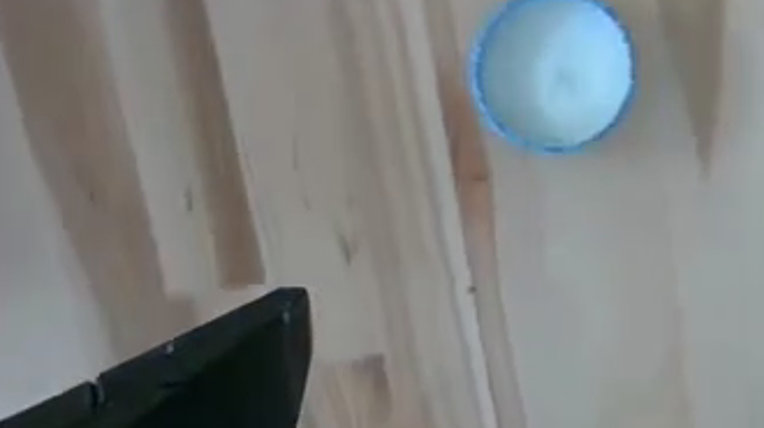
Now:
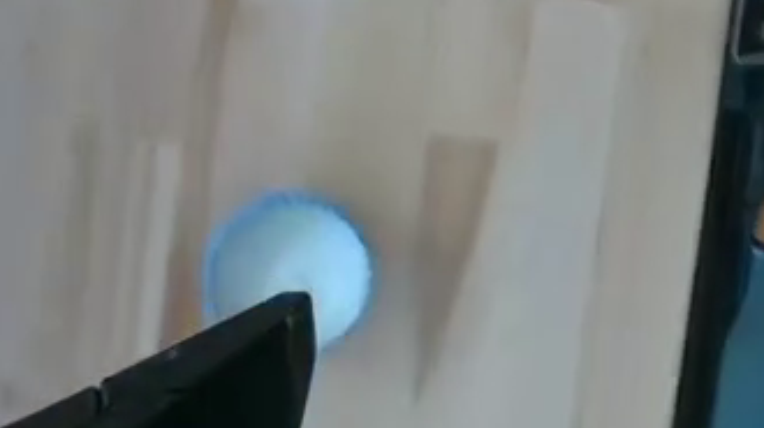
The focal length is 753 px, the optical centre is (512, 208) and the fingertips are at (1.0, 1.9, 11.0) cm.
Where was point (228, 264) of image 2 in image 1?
[492, 74]
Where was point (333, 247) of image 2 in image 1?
[584, 29]
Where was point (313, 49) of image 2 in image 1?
out of view
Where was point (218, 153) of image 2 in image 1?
out of view
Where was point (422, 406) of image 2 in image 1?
[710, 172]
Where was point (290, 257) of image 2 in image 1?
[547, 51]
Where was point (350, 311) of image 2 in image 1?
[618, 89]
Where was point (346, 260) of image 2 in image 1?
[600, 37]
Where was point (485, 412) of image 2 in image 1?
out of view
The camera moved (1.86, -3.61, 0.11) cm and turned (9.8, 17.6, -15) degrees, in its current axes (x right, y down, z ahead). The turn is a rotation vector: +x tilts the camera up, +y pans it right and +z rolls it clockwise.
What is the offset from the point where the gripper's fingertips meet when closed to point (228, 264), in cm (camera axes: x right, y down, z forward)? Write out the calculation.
Same point in image 1: (492, 74)
Lens distortion: small
Corrected for the turn = (492, 74) rotated by (-9.8, -17.6, 15) degrees = (276, 169)
Parallax in y = 169 − 264 = -95 px
Pixels from centre = 169 − 208 = -39 px
Depth = (focal length × move down − pixels from centre × move ahead) / parallax = (753 × (-3.61) − (-39) × 0.11) / (-95) = (-2718.33 − (-4.29)) / (-95) = -2714.04 / (-95) = 28.6 cm
Right of the camera = (x − centre x) × depth / focal length = (228 − 512) × 28.6 / 753 = -10.8 cm
Down from the camera = (y − centre y) × depth / focal length = (264 − 208) × 28.6 / 753 = 2.1 cm
Offset = (right, down, depth) − fingertips = (-10.8, 2.1, 28.6) − (1.0, 1.9, 11.0) = (-11.8, 0.2, 17.6) cm
Between the fingers? no
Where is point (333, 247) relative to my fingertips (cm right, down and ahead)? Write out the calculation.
Same point in image 1: (584, 29)
Lens distortion: small
Corrected for the turn = (584, 29) rotated by (-9.8, -17.6, 15) degrees = (380, 153)
Parallax in y = 153 − 247 = -94 px
Pixels from centre = 153 − 208 = -55 px
Depth = (focal length × move down − pixels from centre × move ahead) / parallax = (753 × (-3.61) − (-55) × 0.11) / (-94) = (-2718.33 − (-6.05)) / (-94) = -2712.28 / (-94) = 28.9 cm
Right of the camera = (x − centre x) × depth / focal length = (333 − 512) × 28.9 / 753 = -6.9 cm
Down from the camera = (y − centre y) × depth / focal length = (247 − 208) × 28.9 / 753 = 1.5 cm
Offset = (right, down, depth) − fingertips = (-6.9, 1.5, 28.9) − (1.0, 1.9, 11.0) = (-7.9, -0.4, 17.9) cm
Between the fingers? no
